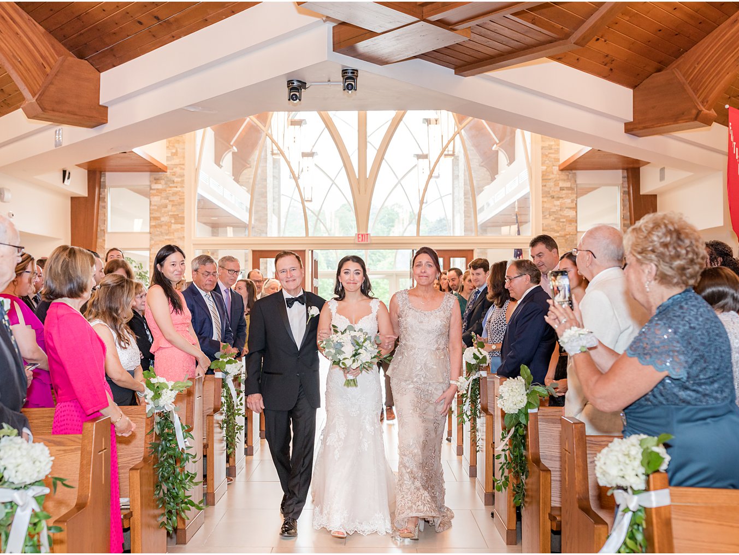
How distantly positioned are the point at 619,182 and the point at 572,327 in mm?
12486

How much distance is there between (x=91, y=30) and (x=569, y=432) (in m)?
7.20

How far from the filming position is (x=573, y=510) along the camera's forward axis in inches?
115

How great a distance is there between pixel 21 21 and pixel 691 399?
302 inches

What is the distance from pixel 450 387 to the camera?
15.5 ft

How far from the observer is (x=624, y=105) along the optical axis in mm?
9158

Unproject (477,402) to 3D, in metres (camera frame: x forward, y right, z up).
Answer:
(6.12, 0.96, -1.12)

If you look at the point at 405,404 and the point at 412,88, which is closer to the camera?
the point at 405,404

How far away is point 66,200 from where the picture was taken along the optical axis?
532 inches

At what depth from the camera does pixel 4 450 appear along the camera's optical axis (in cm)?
218

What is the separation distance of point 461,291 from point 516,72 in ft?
10.5

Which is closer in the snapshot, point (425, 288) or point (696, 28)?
point (425, 288)

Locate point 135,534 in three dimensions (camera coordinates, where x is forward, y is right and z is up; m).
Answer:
(3.63, -1.25, -1.37)

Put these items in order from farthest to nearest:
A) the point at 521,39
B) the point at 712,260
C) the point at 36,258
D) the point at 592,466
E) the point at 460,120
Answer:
the point at 460,120 > the point at 36,258 > the point at 521,39 > the point at 712,260 > the point at 592,466

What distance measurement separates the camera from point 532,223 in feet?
47.4

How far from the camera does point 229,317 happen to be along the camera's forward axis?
7591mm

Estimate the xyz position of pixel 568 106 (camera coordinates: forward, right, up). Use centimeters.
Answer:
(890, 257, 221)

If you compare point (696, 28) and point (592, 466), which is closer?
point (592, 466)

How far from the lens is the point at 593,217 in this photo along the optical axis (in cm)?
1454

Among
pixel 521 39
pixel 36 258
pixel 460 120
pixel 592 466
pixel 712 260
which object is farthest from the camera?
pixel 460 120

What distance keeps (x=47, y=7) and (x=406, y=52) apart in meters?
3.93

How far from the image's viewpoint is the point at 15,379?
2606mm

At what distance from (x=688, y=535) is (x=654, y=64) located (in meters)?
7.67
